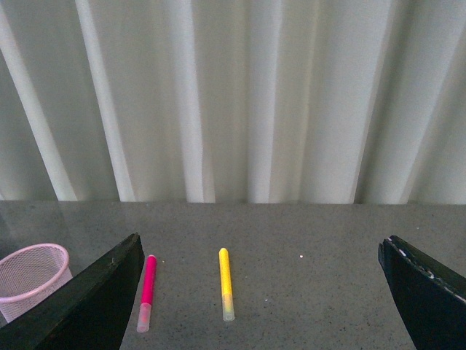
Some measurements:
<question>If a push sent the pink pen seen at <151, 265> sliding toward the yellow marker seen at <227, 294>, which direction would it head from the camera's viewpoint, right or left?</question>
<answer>Right.</answer>
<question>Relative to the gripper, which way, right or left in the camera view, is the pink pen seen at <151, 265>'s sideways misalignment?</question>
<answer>Left.</answer>
